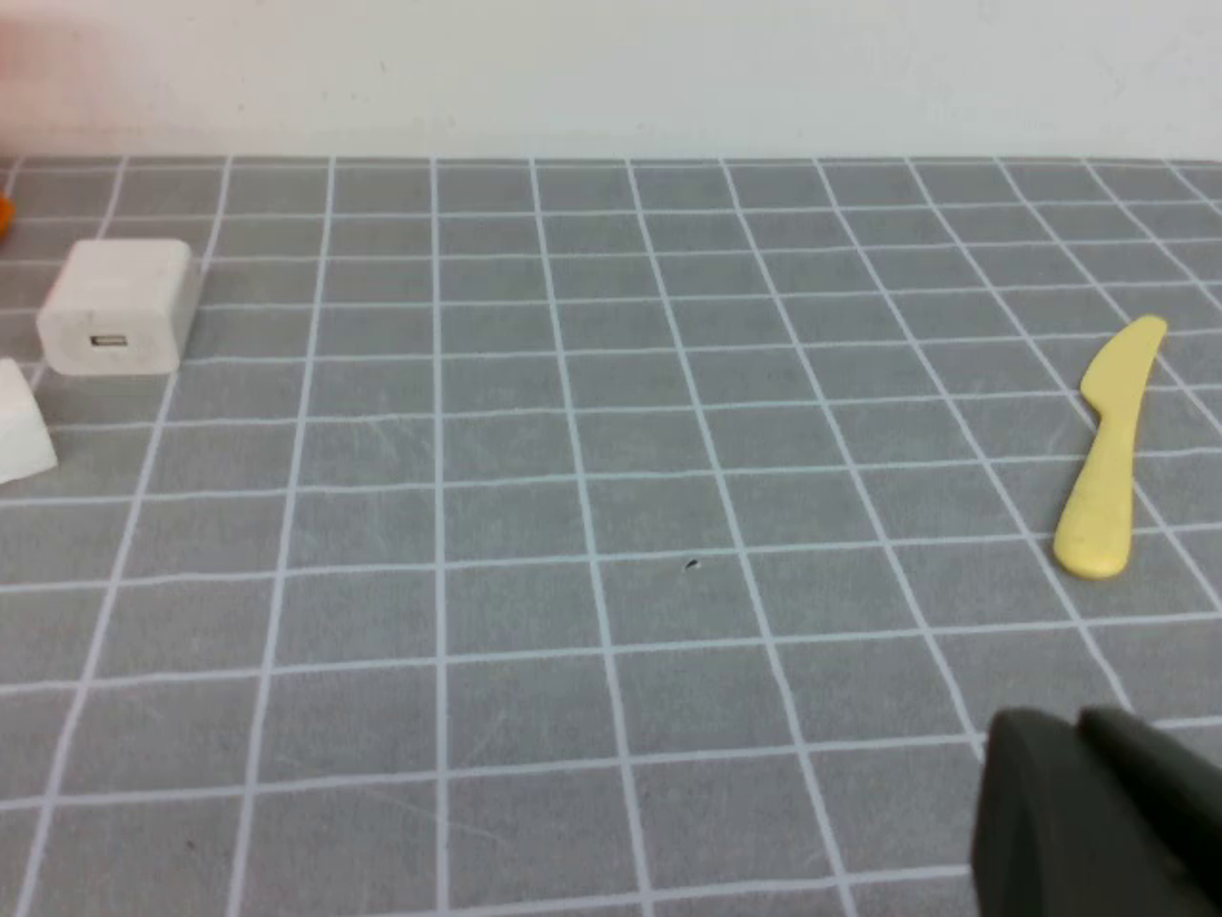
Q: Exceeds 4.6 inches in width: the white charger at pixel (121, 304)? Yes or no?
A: No
